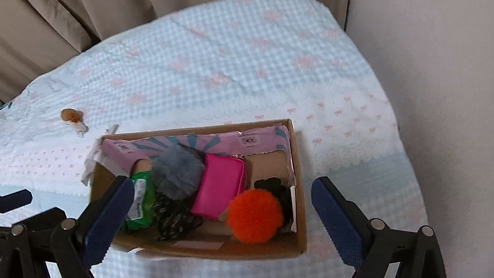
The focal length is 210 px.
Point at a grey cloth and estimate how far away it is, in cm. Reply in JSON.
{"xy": [177, 171], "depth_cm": 27.6}
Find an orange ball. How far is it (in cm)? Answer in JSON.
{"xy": [254, 218], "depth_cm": 22.2}
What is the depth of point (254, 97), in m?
0.390
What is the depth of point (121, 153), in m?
0.344
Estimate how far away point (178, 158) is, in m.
0.280
